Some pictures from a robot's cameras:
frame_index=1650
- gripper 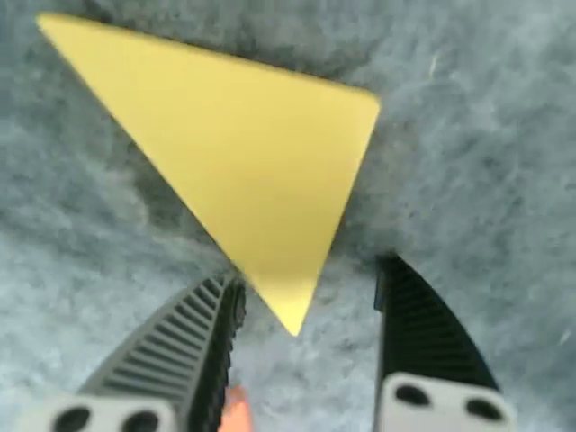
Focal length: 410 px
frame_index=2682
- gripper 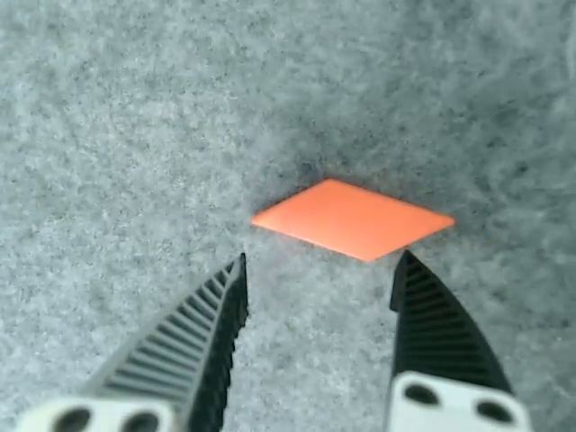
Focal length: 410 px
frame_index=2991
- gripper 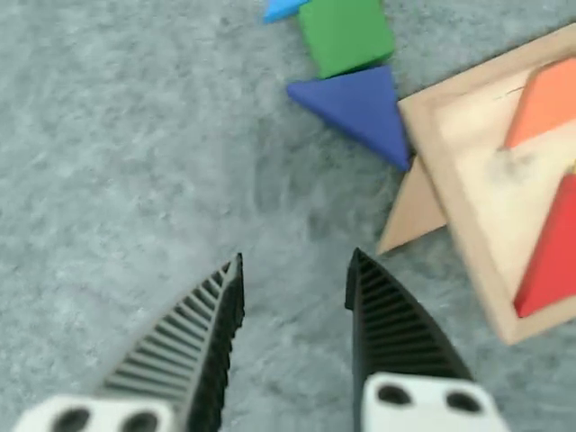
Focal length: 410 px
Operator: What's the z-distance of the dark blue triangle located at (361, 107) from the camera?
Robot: 0.188 m from the camera.
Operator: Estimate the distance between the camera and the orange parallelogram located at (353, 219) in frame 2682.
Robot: That's 0.153 m.
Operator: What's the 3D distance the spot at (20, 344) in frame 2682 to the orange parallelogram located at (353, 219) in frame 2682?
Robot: It comes to 0.159 m.
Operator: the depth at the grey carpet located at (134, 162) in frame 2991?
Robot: About 0.198 m from the camera.
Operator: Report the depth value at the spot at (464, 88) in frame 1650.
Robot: About 0.103 m.
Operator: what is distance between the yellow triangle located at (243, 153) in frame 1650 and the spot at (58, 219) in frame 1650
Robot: My estimate is 0.052 m.
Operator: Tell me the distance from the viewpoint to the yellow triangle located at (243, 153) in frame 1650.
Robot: Looks like 0.101 m.
